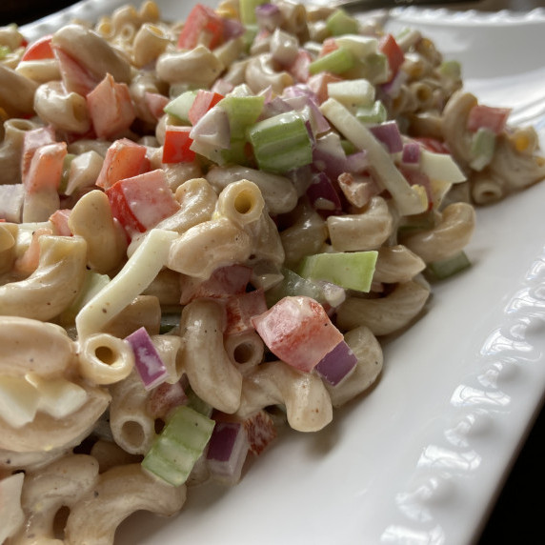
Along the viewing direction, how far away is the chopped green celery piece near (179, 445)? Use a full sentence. Seen from the camera, the chopped green celery piece near (179, 445) lies at a depth of 21.2 centimetres.
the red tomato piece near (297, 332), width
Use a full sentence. A grasp on the red tomato piece near (297, 332) requires a jaw opening of about 1.4 centimetres.
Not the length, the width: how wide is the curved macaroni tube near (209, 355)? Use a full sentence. The real-world width of the curved macaroni tube near (209, 355) is close to 0.9 centimetres.
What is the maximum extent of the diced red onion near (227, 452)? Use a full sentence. The actual length of the diced red onion near (227, 452) is close to 1.2 centimetres.
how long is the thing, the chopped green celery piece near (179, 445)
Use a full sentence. Based on the photo, the length of the chopped green celery piece near (179, 445) is estimated at 1.5 centimetres.
